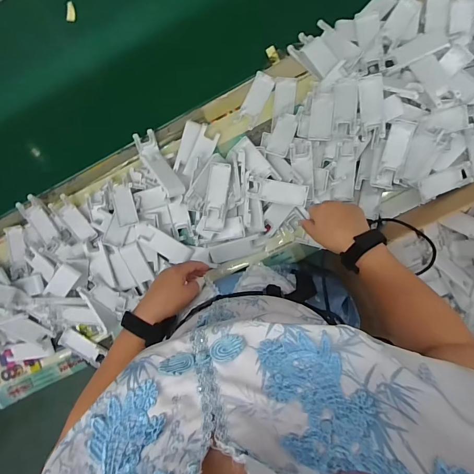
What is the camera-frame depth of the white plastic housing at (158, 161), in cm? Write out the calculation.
Edges: (136, 133), (173, 198)
Physical span parallel to the image plane ≈ 14.0 cm
Span in pixels = √((173 − 136)² + (198 − 133)²) = 75 px
Focal length ≈ 340 px
Distance = focal length × physical span ÷ span in pixels = 340 × 14.0 ÷ 75 = 63.5 cm
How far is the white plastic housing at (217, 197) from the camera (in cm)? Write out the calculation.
Edges: (222, 162), (211, 231)
Physical span parallel to the image plane ≈ 12.9 cm
Span in pixels = √((222 − 211)² + (231 − 162)²) = 70 px
Distance = focal length × physical span ÷ span in pixels = 340 × 12.9 ÷ 70 = 62.7 cm
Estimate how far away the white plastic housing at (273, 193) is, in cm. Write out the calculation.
Edges: (248, 187), (307, 197)
Physical span parallel to the image plane ≈ 10.6 cm
Span in pixels = √((307 − 248)² + (197 − 187)²) = 60 px
Distance = focal length × physical span ÷ span in pixels = 340 × 10.6 ÷ 60 = 60.1 cm
